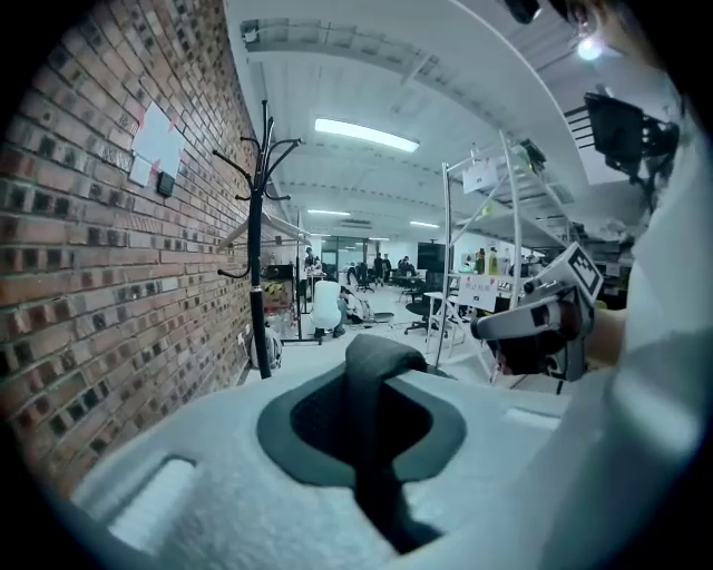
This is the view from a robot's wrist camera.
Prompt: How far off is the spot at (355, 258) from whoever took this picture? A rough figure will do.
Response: 405 cm.

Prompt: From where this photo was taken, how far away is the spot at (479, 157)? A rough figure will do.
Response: 92 cm.

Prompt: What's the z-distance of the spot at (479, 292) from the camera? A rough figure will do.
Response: 99 cm.

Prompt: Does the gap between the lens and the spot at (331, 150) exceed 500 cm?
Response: No.

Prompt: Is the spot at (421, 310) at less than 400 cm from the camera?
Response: Yes.

